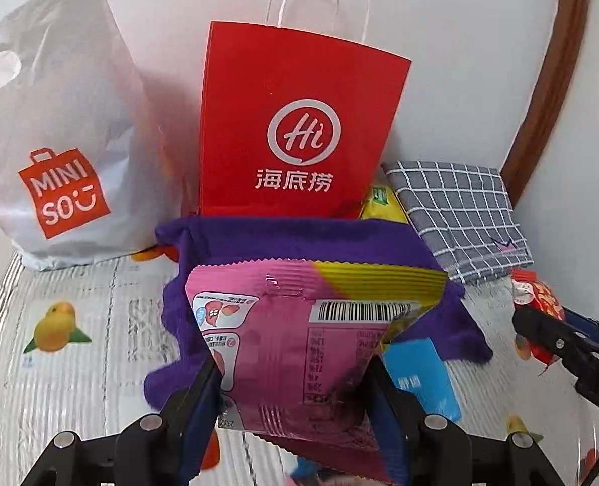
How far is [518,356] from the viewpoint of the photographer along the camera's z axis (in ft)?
1.128

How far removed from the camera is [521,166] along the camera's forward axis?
1.953 feet

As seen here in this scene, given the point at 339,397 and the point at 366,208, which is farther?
the point at 366,208

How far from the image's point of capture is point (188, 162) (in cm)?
43.0

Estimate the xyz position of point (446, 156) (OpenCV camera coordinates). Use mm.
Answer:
(302, -187, 575)

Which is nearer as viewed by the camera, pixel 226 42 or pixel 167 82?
pixel 226 42

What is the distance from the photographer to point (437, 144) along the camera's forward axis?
550 millimetres

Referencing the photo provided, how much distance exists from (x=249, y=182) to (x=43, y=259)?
28.0 centimetres

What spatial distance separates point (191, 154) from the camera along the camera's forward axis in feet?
1.398

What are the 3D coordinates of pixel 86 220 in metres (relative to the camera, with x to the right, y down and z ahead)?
(-0.225, -0.031, 0.272)

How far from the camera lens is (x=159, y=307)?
29.6cm

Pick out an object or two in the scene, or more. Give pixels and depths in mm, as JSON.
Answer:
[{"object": "white MINISO plastic bag", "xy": [46, 135], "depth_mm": 197}, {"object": "blue packet", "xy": [424, 377], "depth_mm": 229}]

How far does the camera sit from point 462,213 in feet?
1.683

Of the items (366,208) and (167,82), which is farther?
(366,208)

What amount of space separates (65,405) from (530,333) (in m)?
0.362

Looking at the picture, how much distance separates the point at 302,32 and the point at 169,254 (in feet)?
0.968

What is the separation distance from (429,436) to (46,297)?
387 mm

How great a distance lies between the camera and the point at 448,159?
1.903 feet
